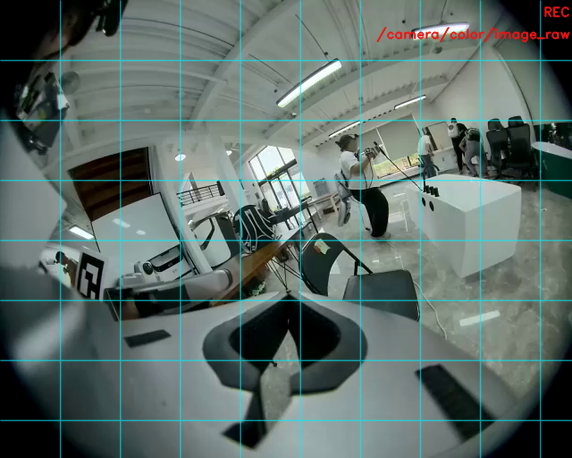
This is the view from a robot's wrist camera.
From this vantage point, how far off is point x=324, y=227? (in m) 3.51 m.
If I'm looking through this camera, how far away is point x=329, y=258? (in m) 0.70 m.
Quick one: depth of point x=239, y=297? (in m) 1.49 m.
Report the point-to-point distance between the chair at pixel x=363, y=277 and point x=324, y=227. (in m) 2.78 m.
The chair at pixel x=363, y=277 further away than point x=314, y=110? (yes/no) No.
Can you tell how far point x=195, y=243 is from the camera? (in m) 1.73 m.
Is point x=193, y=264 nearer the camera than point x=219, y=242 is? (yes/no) Yes.
